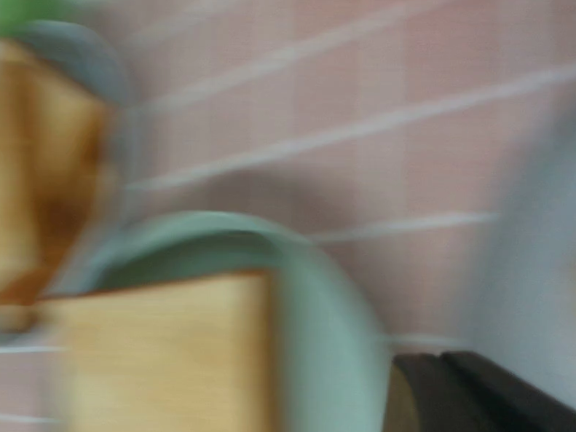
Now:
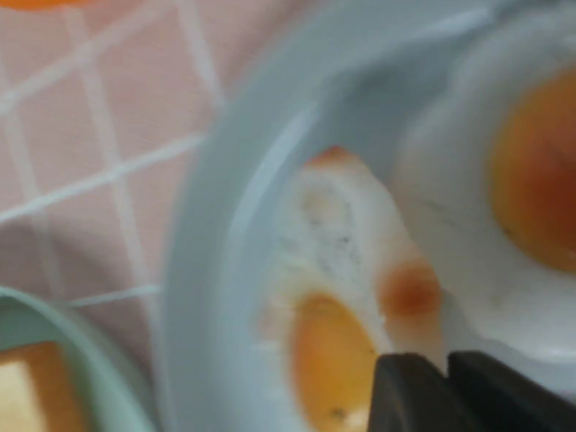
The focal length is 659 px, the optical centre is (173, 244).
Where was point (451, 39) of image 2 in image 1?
out of view
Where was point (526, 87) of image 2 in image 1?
out of view
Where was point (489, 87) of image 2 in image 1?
out of view
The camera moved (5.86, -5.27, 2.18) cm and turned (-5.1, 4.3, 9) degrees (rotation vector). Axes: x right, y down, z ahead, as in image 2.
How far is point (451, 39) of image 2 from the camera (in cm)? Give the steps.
Match in image 1: out of view, so can't triangulate
Depth ≈ 14.0 cm
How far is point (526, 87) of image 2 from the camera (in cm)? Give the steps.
Match in image 1: out of view, so can't triangulate
Depth ≈ 13.1 cm
